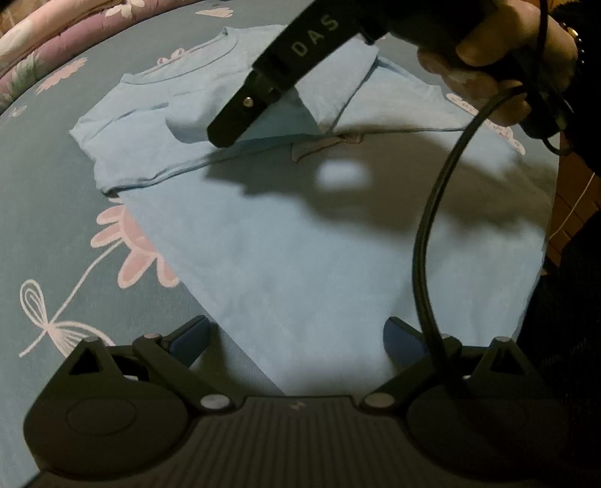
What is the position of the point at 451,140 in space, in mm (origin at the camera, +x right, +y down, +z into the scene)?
(164, -121, 249)

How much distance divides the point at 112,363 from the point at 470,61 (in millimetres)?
187

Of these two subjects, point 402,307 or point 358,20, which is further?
point 402,307

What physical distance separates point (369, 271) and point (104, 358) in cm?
15.4

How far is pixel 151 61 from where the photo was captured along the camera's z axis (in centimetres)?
32.6

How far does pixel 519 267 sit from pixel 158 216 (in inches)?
11.67

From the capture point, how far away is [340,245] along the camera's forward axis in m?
0.184

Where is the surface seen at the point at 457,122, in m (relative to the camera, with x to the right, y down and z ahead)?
(0.188, -0.155, 0.264)

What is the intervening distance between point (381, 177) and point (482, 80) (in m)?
0.123

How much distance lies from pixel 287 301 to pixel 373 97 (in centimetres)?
24.6

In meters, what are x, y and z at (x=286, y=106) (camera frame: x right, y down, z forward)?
(-0.006, -0.081, 0.139)

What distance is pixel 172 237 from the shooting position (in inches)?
7.17

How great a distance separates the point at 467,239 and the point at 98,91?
51.4cm

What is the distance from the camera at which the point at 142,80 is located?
29.2 cm

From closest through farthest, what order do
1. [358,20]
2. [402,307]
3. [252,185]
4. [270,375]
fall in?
[358,20]
[270,375]
[402,307]
[252,185]

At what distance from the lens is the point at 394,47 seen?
1.202 feet

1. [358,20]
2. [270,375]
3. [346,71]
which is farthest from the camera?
[346,71]

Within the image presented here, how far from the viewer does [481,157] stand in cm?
24.1

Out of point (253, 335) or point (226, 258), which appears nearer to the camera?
point (253, 335)

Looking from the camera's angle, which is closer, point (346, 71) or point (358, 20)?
point (358, 20)

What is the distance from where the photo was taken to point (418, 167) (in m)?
0.223

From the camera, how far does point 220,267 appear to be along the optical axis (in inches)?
6.81

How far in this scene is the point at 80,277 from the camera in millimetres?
164
